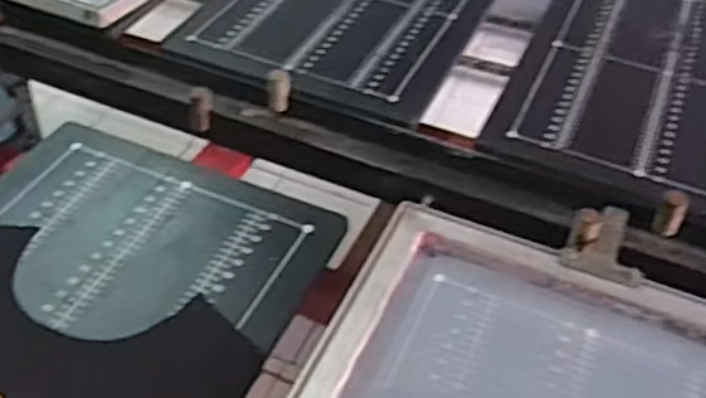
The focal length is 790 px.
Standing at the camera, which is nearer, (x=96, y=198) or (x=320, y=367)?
(x=320, y=367)

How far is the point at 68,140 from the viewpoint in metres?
0.970

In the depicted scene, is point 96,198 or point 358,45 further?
point 358,45

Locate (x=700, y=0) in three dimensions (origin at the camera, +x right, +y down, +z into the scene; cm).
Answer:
(55.9, -32.1, 133.0)

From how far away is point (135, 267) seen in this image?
820 mm

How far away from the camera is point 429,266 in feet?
2.755

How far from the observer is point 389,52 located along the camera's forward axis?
1.141 m

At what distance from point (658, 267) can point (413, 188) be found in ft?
0.874

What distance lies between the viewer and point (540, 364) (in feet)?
2.524

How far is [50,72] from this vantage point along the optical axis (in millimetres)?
1140

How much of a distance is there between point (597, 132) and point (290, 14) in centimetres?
48.0

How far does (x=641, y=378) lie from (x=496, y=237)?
0.200 meters

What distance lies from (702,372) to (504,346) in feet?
0.615

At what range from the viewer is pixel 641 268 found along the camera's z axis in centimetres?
82.8

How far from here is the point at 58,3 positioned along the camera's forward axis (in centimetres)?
105.3

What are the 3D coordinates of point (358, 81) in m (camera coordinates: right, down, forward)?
(0.005, -0.160, 1.086)

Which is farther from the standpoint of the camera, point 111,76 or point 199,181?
point 111,76

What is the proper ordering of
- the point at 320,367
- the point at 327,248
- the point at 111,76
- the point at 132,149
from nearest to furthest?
the point at 320,367, the point at 327,248, the point at 132,149, the point at 111,76

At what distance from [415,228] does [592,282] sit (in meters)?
0.186

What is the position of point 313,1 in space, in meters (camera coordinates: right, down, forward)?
(-0.063, -0.307, 1.243)

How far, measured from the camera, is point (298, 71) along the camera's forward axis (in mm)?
1097

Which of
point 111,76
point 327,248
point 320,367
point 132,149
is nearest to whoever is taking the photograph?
point 320,367

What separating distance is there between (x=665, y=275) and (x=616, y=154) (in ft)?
0.749
